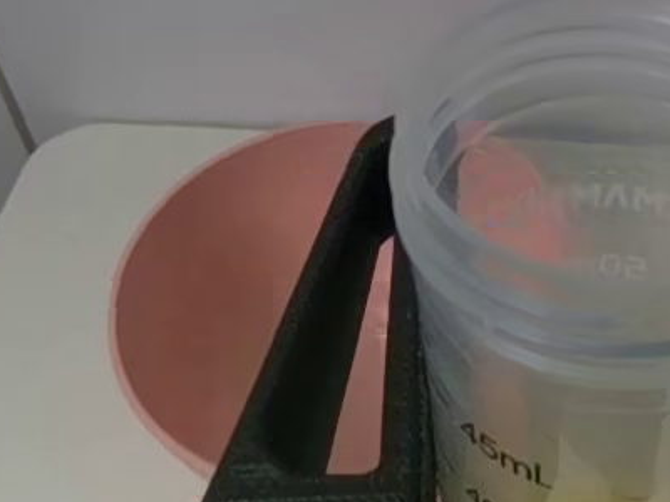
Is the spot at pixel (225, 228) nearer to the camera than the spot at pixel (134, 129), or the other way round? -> The spot at pixel (225, 228)
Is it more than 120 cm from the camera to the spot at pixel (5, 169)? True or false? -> False
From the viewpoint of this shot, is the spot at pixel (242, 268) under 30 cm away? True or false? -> False
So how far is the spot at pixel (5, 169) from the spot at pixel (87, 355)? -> Approx. 14.9 cm
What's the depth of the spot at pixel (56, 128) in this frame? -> Approx. 53.7 cm
